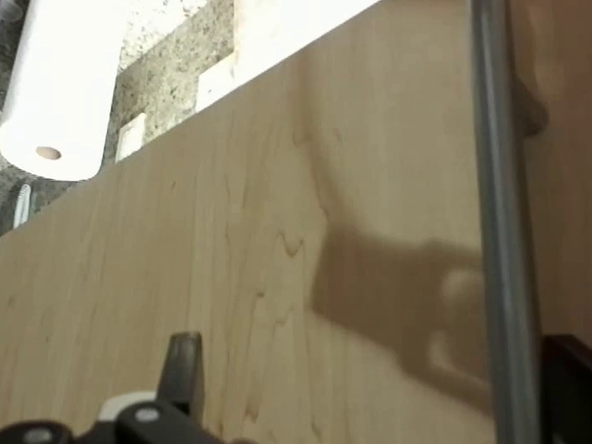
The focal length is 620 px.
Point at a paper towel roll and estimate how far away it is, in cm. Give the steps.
Pixel: (57, 105)
Endpoints: (13, 72), (113, 90)
Apparent size = sqrt((113 - 13)^2 + (90 - 72)^2) = 102 px
Real size: about 15.3 cm
Depth = focal length * real size / apparent size = 620 * 15.3 / 102 = 93.0 cm
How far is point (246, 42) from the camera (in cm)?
81.0
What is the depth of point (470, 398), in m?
0.179
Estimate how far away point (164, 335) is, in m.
0.301
